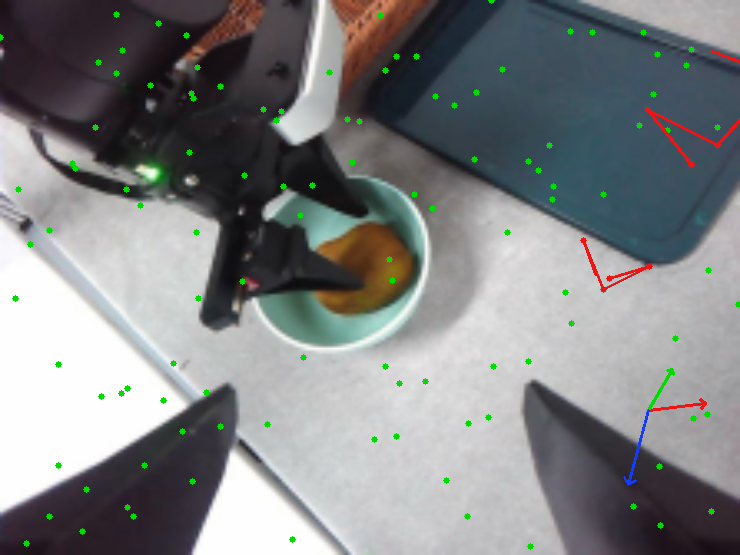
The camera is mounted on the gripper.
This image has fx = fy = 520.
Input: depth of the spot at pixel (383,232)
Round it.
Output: 35 cm
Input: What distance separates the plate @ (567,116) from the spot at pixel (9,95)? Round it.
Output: 34 cm
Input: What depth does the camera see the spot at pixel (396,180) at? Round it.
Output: 40 cm
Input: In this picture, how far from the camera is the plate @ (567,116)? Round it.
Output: 38 cm
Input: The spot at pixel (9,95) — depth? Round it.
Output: 18 cm
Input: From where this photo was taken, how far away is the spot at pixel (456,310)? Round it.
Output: 36 cm
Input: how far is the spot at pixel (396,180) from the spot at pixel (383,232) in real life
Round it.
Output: 7 cm
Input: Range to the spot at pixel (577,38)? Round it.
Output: 40 cm
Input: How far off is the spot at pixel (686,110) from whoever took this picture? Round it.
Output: 36 cm
